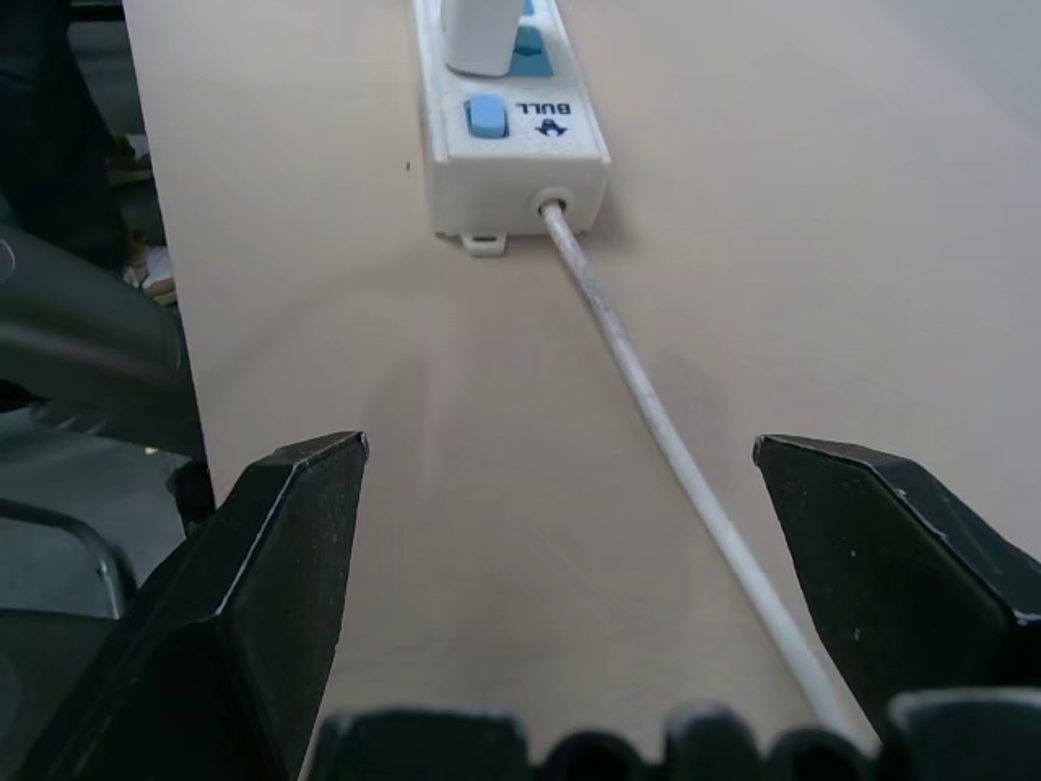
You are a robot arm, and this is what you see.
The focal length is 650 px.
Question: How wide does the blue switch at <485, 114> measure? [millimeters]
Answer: 14 mm.

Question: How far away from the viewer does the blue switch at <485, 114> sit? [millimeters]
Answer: 206 mm.

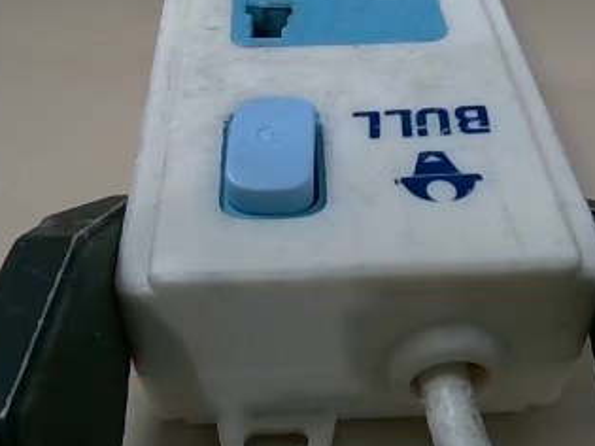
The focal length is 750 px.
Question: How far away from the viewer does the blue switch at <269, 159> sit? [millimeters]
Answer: 84 mm.

